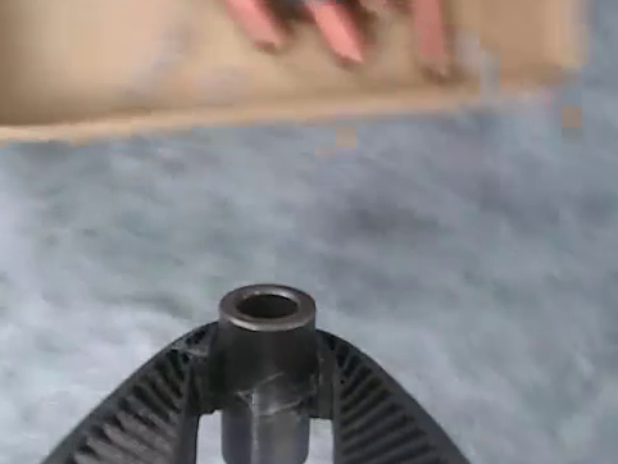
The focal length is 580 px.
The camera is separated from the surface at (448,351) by 7 inches.
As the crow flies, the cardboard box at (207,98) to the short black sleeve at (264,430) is 4 inches.
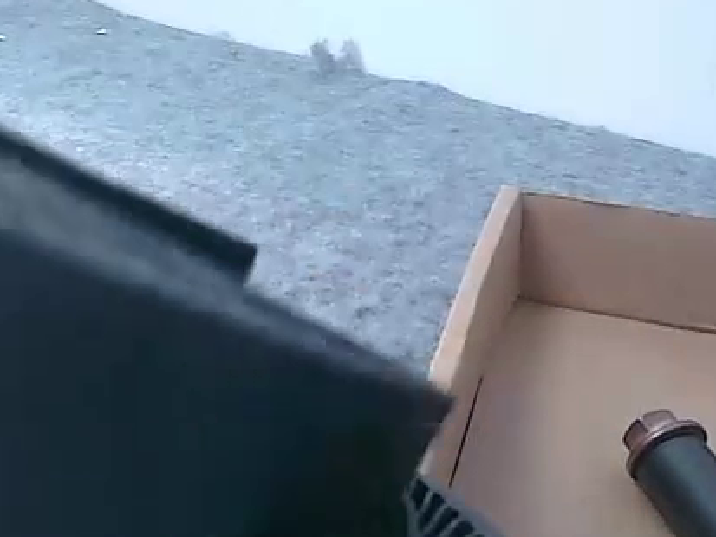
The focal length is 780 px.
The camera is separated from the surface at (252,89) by 19 inches.
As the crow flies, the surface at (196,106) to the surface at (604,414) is 12 inches.
